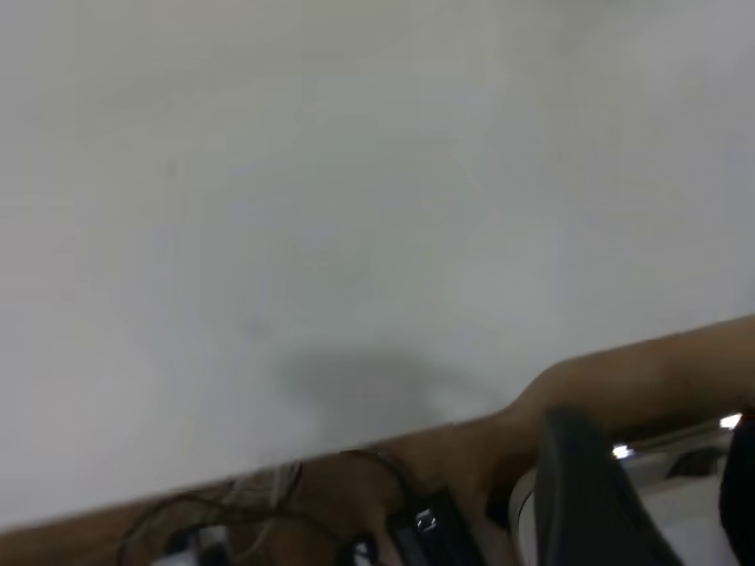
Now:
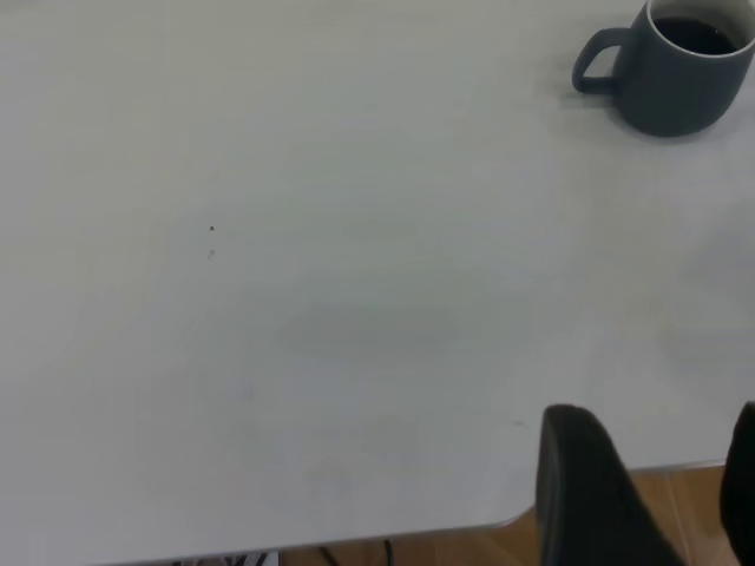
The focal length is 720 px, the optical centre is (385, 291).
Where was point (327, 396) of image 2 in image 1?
[323, 328]
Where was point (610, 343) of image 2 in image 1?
[581, 235]
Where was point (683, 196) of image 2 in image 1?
[650, 57]
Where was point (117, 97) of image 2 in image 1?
[30, 27]
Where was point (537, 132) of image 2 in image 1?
[492, 0]
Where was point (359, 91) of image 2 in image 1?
out of view
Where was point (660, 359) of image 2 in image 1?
[629, 243]
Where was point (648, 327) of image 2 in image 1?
[617, 212]
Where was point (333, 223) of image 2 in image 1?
[294, 146]
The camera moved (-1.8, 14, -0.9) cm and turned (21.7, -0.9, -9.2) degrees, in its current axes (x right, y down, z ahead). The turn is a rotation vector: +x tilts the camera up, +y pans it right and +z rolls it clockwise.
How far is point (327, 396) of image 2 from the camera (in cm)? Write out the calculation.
Same point in image 1: (323, 328)
Lens distortion: small
With the camera's turn undone = (323, 328) rotated by (-21.7, 0.9, 9.2) degrees = (300, 609)
Disparity in y = 609 - 396 = 213 px
Pixels from centre = 609 - 291 = 318 px
Depth = (focal length * move down - pixels from centre * move ahead) / disparity = (720 * 14 - 318 * (-0.9)) / 213 = (10080 - (-286.2)) / 213 = 10366.2 / 213 = 48.7 cm
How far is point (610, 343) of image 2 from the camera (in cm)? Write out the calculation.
Same point in image 1: (581, 235)
Lens distortion: small
With the camera's turn undone = (581, 235) rotated by (-21.7, 0.9, 9.2) degrees = (588, 550)
Disparity in y = 550 - 343 = 207 px
Pixels from centre = 550 - 291 = 259 px
Depth = (focal length * move down - pixels from centre * move ahead) / disparity = (720 * 14 - 259 * (-0.9)) / 207 = (10080 - (-233.1)) / 207 = 10313.1 / 207 = 49.8 cm
